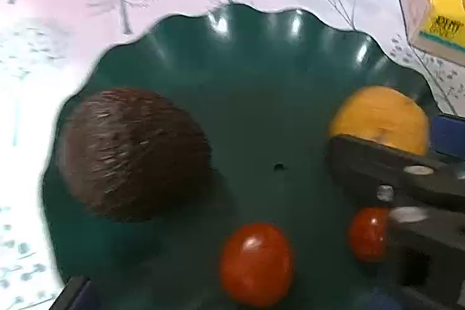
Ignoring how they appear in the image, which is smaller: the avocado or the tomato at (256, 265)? The tomato.
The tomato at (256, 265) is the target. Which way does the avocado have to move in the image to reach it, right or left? Right.
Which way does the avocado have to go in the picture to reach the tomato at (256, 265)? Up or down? Down.
